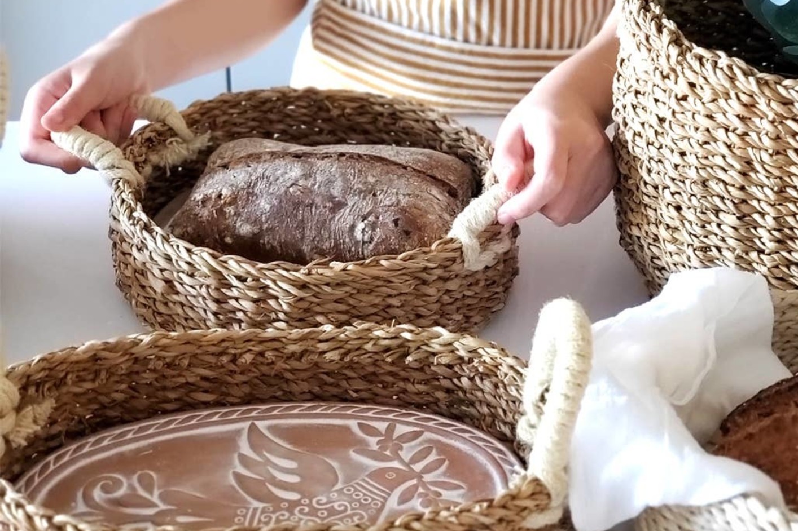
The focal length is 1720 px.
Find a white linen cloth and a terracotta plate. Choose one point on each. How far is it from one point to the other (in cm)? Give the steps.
White linen cloth: at (672, 398), depth ≈ 96.8 cm
Terracotta plate: at (270, 467), depth ≈ 95.6 cm
Offset in the image plane ≈ 22.8 cm
Depth offset = 96.8 − 95.6 = 1.2 cm
Total distance = √(offset in the image plane² + depth offset²) = √(22.8² + 1.2²) = 22.8 cm
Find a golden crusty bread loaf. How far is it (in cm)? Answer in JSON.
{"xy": [320, 199], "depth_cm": 113.3}
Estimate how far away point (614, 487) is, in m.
0.895
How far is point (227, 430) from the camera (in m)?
0.983
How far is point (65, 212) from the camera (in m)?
1.297
